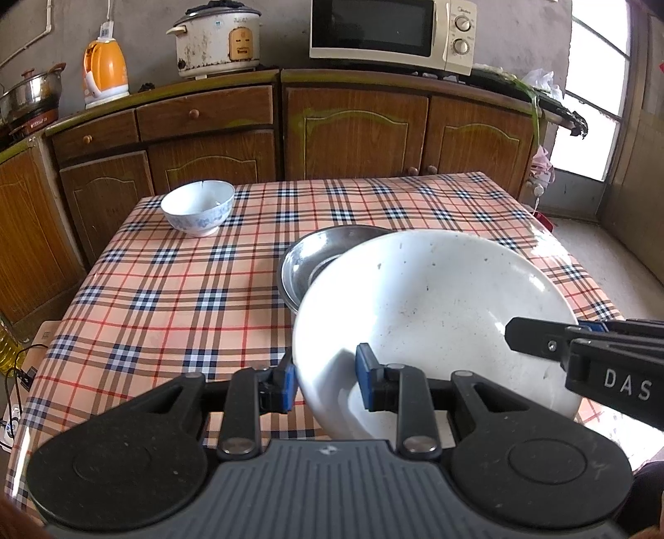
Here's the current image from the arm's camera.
Is it the case that the steel plate seen at <315, 257> is closer to the camera than the spot at <145, 161>? Write 1 for yes and 0 for no.
1

How far are the checked table seen at <165, 290> and the spot at <145, 161> from each other? Answer in a sentence.
The distance separating the checked table seen at <165, 290> and the spot at <145, 161> is roughly 0.559 metres.

please estimate depth for the microwave seen at <390, 32>
Answer in a sentence.
The microwave seen at <390, 32> appears at a camera distance of 0.617 metres.

Are the camera and the large white plate seen at <431, 299> separated by more than 0.1 metres? Write 1 for yes and 0 for no.
1

How far into the scene is the checked table seen at <165, 290>, counting from the camera? Answer in a sentence.
Looking through the camera, the checked table seen at <165, 290> is about 0.394 metres away.

Tell me the distance from the viewpoint to the rice cooker seen at <216, 37>. Answer in a sentence.
Seen from the camera, the rice cooker seen at <216, 37> lies at a depth of 0.631 metres.

Estimate how far from the lens the spot at <395, 43> is. Answer in a sentence.
From the viewpoint of this photo, the spot at <395, 43> is 0.638 metres away.

